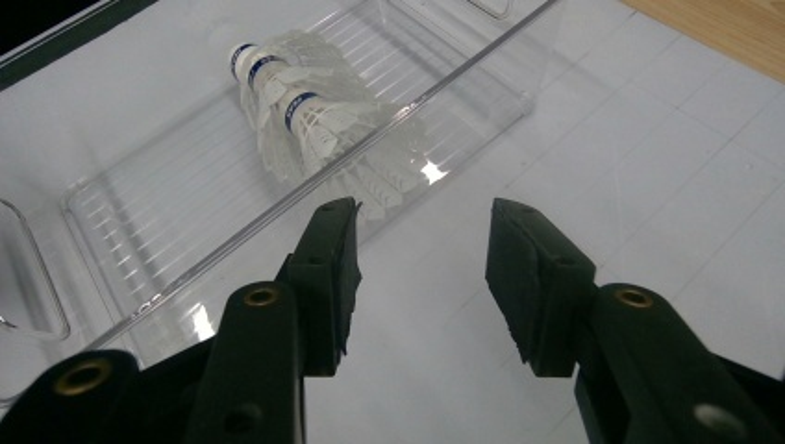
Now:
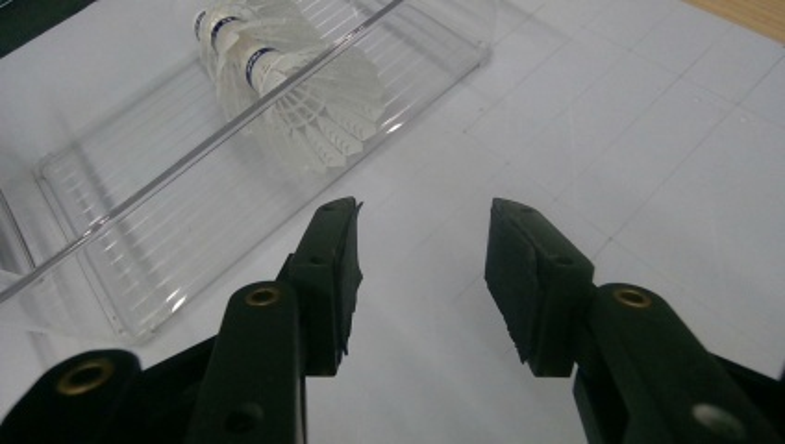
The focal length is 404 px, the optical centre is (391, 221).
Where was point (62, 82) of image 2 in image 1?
[89, 108]
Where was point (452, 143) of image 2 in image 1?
hidden
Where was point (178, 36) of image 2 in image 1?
[209, 65]
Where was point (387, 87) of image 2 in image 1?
[427, 134]
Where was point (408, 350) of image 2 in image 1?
[451, 422]
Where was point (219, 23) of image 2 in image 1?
[258, 62]
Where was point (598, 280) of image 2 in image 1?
hidden
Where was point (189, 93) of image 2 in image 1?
[221, 128]
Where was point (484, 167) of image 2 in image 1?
hidden
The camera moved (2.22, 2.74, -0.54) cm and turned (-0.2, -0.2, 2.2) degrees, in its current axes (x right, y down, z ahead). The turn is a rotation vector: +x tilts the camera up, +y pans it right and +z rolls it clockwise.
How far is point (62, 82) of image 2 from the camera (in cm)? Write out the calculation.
In image 1: (89, 108)
Lens distortion: small
Corrected for the turn = (89, 108) rotated by (0.2, 0.2, -2.2) degrees = (87, 118)
Disparity in y = 118 - 82 = 36 px
Pixels from centre = 118 - 221 = -103 px
Depth = (focal length · move down - pixels from centre · move ahead) / disparity = (404 · 2.74 - (-103) · (-0.54)) / 36 = (1106.96 - 55.62) / 36 = 1051.34 / 36 = 29.2 cm
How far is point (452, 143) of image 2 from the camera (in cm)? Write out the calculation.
In image 1: hidden, so can't triangulate
Depth by eye ≈ 21.6 cm
